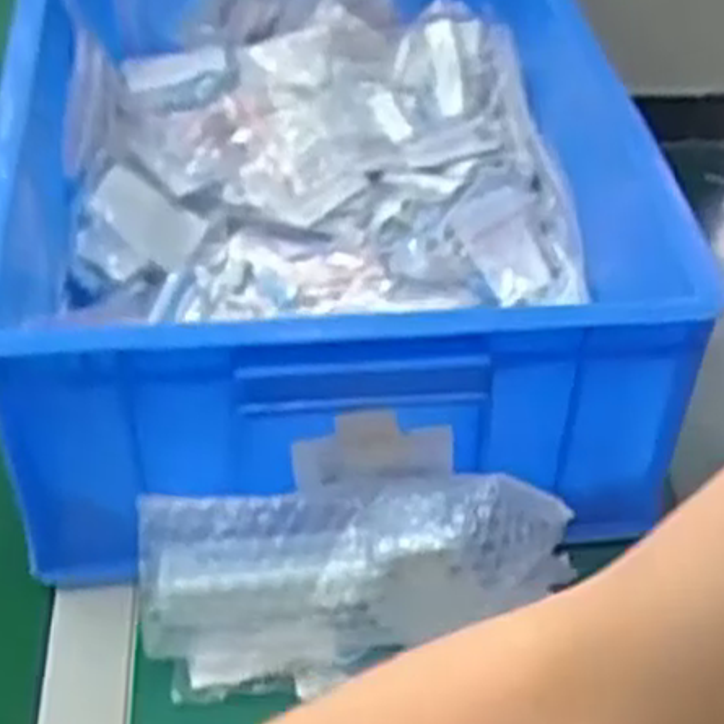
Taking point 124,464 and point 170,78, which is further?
point 170,78

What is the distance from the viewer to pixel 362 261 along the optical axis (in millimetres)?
776

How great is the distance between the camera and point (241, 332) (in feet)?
1.736

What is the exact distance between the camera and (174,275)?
0.767 meters

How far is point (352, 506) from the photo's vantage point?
1.910ft

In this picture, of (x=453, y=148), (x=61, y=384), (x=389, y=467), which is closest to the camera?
(x=61, y=384)

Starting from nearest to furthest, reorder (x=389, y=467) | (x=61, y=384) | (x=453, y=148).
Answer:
(x=61, y=384), (x=389, y=467), (x=453, y=148)

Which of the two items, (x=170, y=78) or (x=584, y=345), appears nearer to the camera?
(x=584, y=345)

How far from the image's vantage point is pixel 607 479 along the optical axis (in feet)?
2.073

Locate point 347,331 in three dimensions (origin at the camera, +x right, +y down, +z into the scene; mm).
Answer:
(-6, -13, 531)

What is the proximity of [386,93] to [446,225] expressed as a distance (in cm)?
13.6

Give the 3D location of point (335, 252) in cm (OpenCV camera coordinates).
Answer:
(-1.6, -6.8, 78.4)

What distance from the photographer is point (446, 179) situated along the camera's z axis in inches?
31.34

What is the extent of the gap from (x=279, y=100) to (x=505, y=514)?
37.2 cm

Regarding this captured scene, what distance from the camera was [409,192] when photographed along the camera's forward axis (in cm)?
80.1

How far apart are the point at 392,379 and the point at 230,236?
0.873 feet

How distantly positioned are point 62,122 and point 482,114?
10.40 inches

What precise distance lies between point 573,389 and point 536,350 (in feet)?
0.122

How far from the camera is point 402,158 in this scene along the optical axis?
827 millimetres

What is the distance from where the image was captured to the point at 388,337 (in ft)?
1.762

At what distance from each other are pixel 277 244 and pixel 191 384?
0.834 feet

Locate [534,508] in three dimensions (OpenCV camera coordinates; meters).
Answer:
(0.082, 0.070, 0.583)

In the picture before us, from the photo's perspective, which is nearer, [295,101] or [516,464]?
[516,464]
